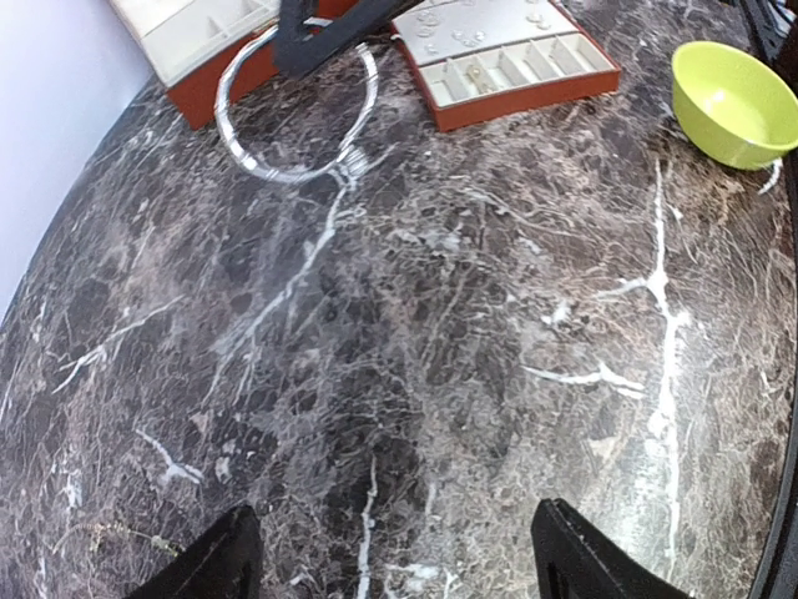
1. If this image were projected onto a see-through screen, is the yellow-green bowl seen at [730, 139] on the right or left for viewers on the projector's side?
right
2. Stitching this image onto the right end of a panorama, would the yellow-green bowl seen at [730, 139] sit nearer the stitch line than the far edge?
no
